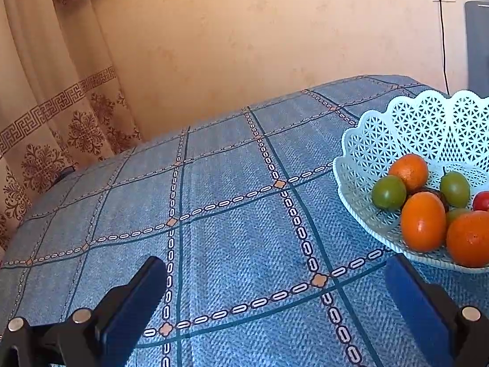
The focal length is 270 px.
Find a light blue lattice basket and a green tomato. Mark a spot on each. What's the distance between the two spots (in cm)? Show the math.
Light blue lattice basket: at (467, 133), depth ≈ 24.0 cm
Green tomato: at (388, 191), depth ≈ 20.2 cm
Offset in the image plane ≈ 13.3 cm
Depth offset = 24.0 - 20.2 = 3.8 cm
Distance = √(offset in the image plane² + depth offset²) = √(13.3² + 3.8²) = 13.8 cm
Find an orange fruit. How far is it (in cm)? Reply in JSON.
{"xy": [422, 222], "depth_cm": 15.7}
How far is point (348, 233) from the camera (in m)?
0.222
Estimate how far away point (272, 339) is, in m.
0.162
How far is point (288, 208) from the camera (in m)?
0.266
